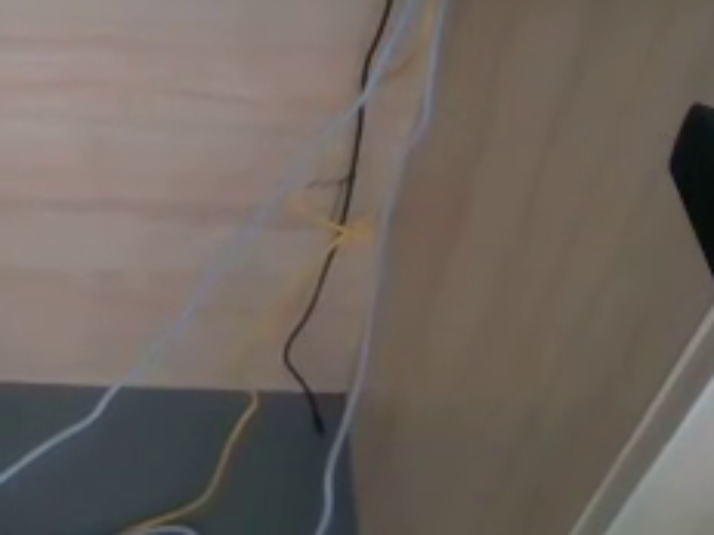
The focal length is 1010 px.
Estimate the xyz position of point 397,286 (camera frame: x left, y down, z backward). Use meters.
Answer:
(-0.039, 0.019, -1.094)

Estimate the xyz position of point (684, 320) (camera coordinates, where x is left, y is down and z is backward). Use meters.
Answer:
(-0.160, 0.025, -0.537)

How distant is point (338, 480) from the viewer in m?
1.29

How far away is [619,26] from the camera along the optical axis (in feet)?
1.99

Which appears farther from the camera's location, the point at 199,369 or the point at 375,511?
the point at 199,369

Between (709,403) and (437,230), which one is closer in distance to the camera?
(709,403)

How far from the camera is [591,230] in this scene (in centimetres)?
64.0

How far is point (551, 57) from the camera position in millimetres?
702

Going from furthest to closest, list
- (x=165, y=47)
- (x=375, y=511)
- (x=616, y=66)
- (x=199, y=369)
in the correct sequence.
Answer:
(x=199, y=369) → (x=375, y=511) → (x=165, y=47) → (x=616, y=66)

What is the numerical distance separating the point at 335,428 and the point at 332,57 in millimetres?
532

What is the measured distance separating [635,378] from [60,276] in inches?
30.39

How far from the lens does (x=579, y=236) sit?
26.01 inches

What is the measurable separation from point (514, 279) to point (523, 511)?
0.527ft

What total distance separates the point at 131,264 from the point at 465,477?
0.49 meters

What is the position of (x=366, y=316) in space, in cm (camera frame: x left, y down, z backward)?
(-0.8, 5.8, -124.3)

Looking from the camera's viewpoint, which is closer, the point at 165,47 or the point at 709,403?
the point at 709,403

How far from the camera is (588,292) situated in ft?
2.12

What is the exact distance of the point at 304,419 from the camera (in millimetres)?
1332

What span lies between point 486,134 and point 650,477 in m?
0.33

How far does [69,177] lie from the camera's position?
41.86 inches

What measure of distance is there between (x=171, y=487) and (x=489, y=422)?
0.57m

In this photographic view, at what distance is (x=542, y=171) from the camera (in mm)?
718

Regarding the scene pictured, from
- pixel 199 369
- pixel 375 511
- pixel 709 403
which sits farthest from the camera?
pixel 199 369
